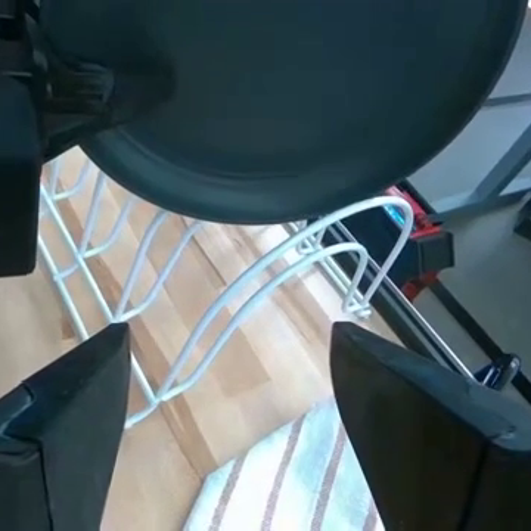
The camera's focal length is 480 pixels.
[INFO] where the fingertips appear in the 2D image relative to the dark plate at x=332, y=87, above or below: Below
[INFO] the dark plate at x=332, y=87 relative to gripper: Right by 2.1 in; up by 2.1 in; forward by 6.0 in
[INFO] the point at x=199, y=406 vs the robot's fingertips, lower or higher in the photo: Lower
